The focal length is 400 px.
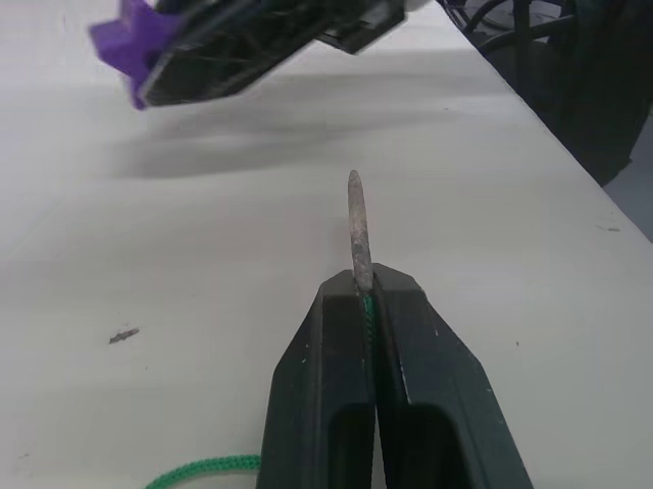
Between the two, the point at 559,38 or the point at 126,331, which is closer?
the point at 126,331

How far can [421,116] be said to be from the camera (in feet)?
0.623

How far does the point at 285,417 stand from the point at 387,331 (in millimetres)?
22

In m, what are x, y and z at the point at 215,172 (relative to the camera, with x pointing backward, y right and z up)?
(-0.153, -0.042, 0.027)

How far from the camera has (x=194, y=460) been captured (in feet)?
0.279

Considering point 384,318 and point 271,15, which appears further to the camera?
point 271,15

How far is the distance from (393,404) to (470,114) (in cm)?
16.9

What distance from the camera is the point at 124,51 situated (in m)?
0.125

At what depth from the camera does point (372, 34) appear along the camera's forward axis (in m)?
0.150

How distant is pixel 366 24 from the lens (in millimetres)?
141

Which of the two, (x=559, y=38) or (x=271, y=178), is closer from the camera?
(x=271, y=178)

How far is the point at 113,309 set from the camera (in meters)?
0.115

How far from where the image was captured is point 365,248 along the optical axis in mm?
100

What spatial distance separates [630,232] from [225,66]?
5.83 inches

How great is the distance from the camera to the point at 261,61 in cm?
13.1

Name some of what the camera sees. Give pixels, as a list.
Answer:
- lace (364,312)

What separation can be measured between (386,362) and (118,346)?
3.04 inches

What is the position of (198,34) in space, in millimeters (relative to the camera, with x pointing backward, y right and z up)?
(-119, -38, 63)
